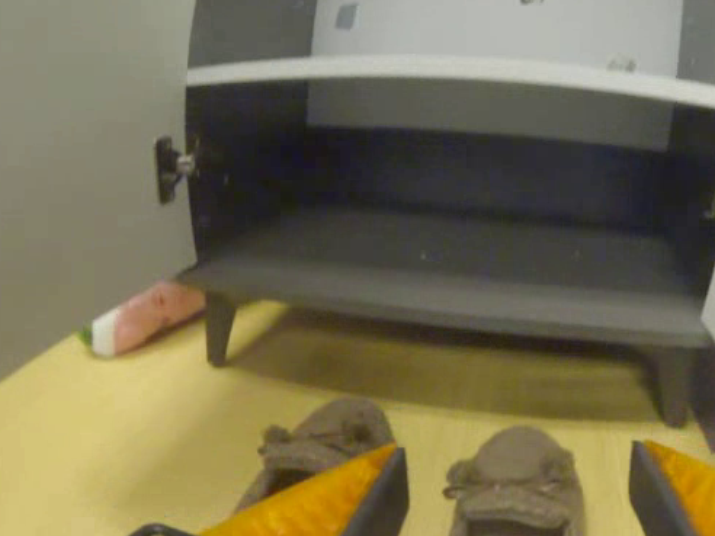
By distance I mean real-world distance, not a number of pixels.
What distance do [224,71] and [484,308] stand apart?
309mm

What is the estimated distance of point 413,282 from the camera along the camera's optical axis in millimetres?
366

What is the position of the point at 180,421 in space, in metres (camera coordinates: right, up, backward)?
(-0.170, -0.151, -0.382)

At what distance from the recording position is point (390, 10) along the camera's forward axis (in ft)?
1.765

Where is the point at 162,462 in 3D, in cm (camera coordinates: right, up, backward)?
(-17.7, -17.4, -33.4)

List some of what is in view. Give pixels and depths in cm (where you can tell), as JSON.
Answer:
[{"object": "floor", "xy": [63, 439]}, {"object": "shoe cabinet", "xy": [455, 272], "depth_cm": 38.0}]

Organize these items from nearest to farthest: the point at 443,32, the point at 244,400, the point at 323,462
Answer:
the point at 323,462 < the point at 244,400 < the point at 443,32

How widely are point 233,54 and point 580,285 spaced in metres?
0.438

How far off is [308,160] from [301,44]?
184mm

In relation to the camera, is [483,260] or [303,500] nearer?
[303,500]

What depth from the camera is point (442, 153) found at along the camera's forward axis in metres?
0.559

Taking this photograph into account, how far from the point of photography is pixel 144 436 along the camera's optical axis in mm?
362

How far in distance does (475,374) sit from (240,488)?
24.6cm

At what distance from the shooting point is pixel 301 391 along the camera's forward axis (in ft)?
1.364

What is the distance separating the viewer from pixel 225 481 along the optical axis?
317 millimetres

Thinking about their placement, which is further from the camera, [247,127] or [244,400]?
[247,127]

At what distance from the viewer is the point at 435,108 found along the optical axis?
0.541 m

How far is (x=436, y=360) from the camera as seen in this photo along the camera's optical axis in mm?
446
